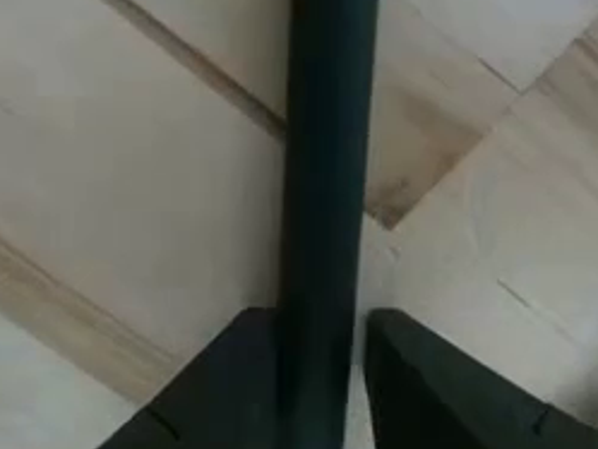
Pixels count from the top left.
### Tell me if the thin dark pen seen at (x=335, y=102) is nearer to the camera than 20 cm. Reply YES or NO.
YES

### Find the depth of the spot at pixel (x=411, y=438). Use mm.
roughly 84 mm

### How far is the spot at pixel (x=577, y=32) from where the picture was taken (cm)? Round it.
roughly 8 cm

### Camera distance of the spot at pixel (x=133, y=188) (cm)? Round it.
roughly 8 cm

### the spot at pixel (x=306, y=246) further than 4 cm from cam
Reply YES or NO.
YES

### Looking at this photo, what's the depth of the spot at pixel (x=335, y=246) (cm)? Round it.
roughly 8 cm

